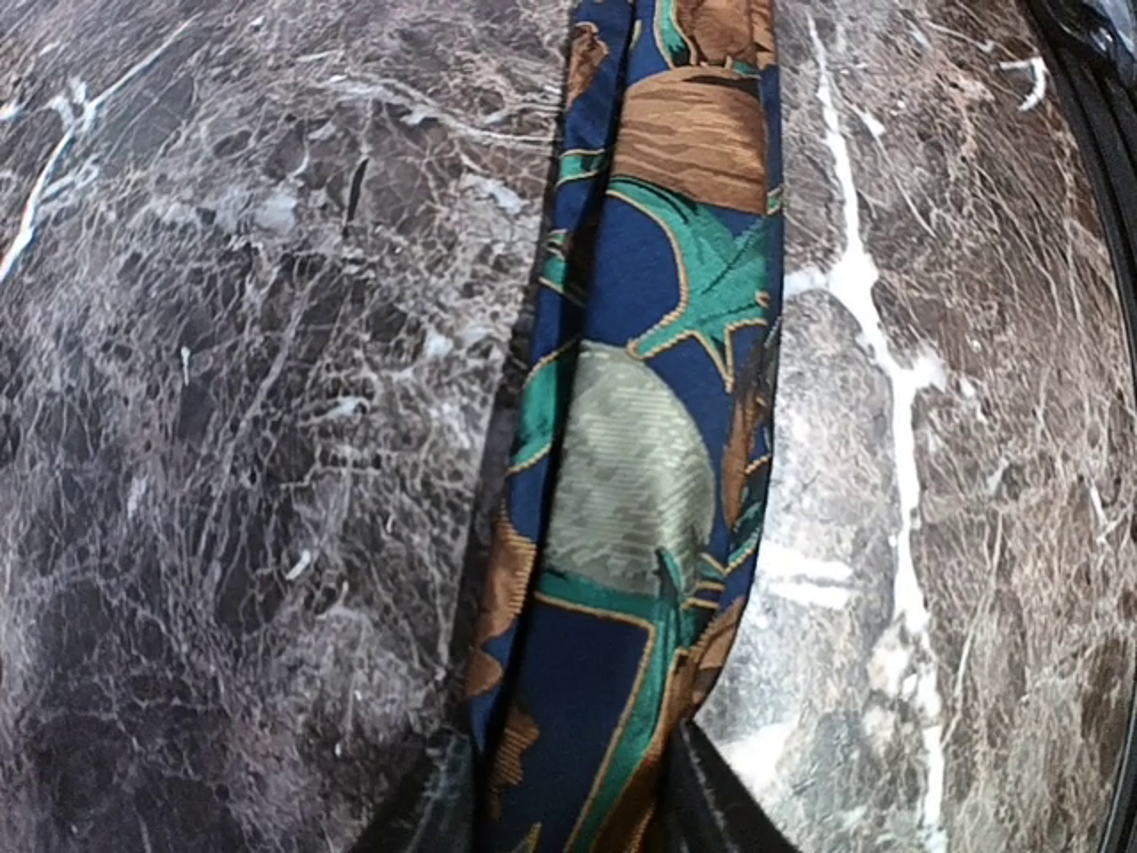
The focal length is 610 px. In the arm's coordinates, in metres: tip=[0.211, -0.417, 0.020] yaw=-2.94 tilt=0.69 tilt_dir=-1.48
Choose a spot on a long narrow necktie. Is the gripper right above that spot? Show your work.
Long narrow necktie: pixel (629, 523)
Going straight down, the gripper lands at: (568, 751)
Error right in the picture ≈ 0.011 m
Error up in the picture ≈ 0.040 m
Picture right, in the arm's axes = (cos(yaw), sin(yaw)) = (cos(-2.94), sin(-2.94)) = (-0.980, -0.200)
Picture up, in the arm's axes = (-sin(yaw), cos(yaw)) = (0.200, -0.980)
Move = error right × picture right + error up × picture up = 0.011 × (-0.980, -0.200) + 0.040 × (0.200, -0.980) = (-0.003, -0.041) m
Target = tip + move = (0.211, -0.417) + (-0.003, -0.041) = (0.208, -0.458) m
Length of the move = √((-0.003)² + (-0.041)²) = 0.041 m
Lined up (within 0.02 m)? 0.041 ≥ 0.02, so no
